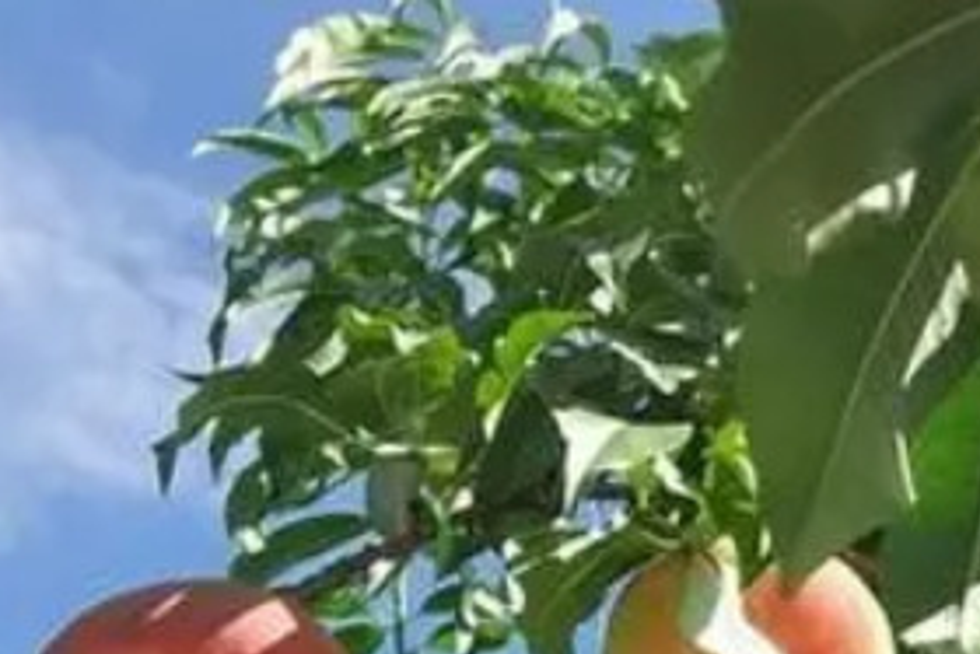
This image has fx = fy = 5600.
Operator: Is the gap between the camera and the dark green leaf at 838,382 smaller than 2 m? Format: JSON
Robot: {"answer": true}
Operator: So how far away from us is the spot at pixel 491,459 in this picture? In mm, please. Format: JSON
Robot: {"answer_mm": 1373}
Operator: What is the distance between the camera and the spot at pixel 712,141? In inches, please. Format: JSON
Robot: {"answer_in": 38.1}
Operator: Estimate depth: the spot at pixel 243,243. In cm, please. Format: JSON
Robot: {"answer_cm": 200.2}
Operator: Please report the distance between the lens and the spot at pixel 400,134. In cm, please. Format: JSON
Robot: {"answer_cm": 196.0}
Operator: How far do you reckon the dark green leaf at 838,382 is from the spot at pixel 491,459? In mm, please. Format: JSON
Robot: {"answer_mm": 371}
